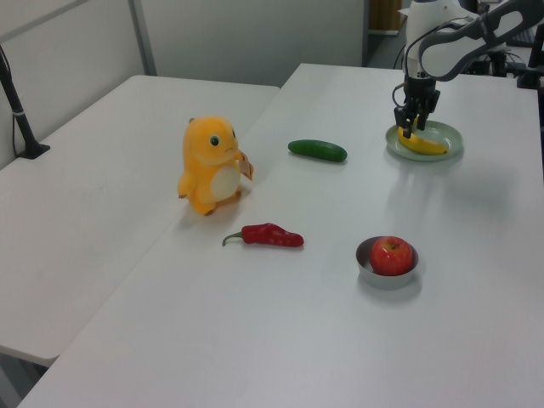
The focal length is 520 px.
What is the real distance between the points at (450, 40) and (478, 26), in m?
0.061
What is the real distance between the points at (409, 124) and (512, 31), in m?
0.387
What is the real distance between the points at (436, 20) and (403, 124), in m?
0.268
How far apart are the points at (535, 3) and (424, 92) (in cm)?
35.1
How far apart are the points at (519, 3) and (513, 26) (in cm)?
4.0
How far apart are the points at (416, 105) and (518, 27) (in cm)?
35.8
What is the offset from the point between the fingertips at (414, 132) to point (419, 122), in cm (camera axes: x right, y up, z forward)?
1.4, 2.5, 0.1
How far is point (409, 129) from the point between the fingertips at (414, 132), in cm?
4.0
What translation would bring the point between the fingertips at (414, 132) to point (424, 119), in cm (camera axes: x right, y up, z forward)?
2.1, 3.0, -2.0
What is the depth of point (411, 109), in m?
1.278
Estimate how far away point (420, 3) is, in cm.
110.2
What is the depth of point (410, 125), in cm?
130.7
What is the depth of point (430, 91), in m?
1.238
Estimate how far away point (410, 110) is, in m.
1.282
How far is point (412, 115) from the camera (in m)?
1.291
